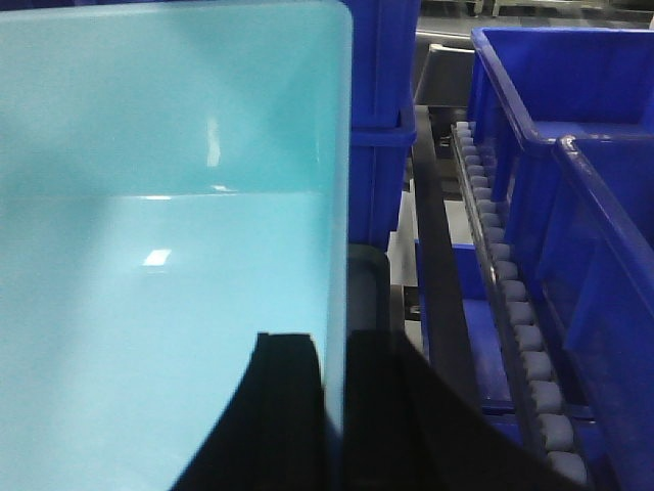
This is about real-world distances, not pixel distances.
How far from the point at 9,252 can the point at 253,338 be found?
121 millimetres

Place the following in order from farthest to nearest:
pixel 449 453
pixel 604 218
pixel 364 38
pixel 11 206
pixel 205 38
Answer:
pixel 364 38, pixel 604 218, pixel 11 206, pixel 205 38, pixel 449 453

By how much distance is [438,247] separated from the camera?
2.023 ft

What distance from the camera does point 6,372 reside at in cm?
21.0

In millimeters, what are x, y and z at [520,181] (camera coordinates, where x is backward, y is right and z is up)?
(-575, 215, 54)

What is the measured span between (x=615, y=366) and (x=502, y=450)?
1.293 ft

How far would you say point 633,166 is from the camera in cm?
50.3

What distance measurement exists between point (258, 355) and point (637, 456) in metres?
0.377

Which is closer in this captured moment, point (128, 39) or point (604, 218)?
point (128, 39)

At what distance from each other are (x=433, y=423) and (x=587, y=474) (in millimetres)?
417

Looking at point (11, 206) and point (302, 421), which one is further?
point (11, 206)

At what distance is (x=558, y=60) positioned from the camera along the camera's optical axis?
872mm

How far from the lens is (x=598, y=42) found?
2.781 feet

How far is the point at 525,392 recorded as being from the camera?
0.484 metres

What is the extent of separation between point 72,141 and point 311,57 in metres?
0.114

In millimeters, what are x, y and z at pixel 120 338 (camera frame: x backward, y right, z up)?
(-216, -89, -46)

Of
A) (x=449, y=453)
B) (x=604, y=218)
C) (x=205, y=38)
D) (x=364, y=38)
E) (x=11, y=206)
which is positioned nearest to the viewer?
(x=449, y=453)

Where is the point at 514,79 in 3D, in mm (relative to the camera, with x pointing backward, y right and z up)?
(-893, 323, 262)

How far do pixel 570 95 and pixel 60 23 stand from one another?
896 millimetres

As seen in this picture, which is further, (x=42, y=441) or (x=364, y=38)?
(x=364, y=38)

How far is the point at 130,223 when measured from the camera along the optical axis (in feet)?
0.780

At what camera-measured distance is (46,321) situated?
0.714 feet

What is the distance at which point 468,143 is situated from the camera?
0.873 metres
